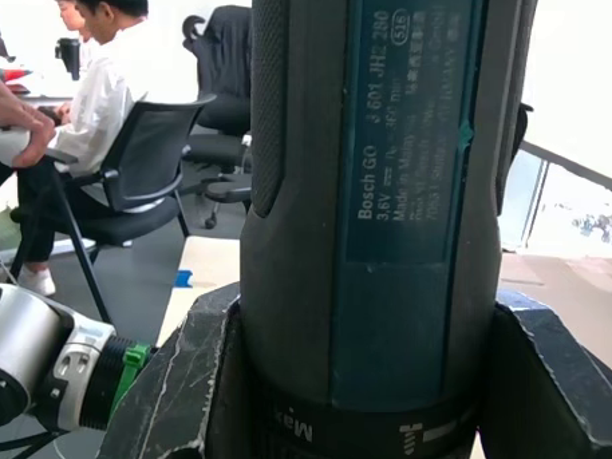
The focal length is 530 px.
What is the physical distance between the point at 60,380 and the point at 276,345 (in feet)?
0.97

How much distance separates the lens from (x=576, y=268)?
0.74m

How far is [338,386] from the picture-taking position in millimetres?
69

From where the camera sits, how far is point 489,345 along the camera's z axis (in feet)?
0.25

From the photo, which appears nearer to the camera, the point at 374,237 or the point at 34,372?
the point at 374,237

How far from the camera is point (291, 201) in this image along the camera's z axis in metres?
0.06

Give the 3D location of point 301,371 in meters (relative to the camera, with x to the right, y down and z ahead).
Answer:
(0.000, 0.019, 0.070)

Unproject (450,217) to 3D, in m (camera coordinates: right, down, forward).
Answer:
(0.017, -0.001, 0.063)

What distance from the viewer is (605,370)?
2.47 inches

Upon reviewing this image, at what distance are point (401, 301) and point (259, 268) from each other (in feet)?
0.06

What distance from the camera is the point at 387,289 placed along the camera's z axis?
0.211ft

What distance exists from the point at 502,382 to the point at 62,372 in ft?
1.02

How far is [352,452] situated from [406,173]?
1.55 inches

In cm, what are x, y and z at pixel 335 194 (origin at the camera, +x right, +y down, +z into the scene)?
(0.4, -0.4, 6.2)

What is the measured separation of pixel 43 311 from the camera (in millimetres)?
330

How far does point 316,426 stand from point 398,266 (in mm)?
26

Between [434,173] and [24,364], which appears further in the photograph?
[24,364]

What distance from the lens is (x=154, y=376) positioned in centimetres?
6.5

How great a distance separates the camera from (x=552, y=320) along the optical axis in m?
0.07

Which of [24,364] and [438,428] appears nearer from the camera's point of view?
[438,428]
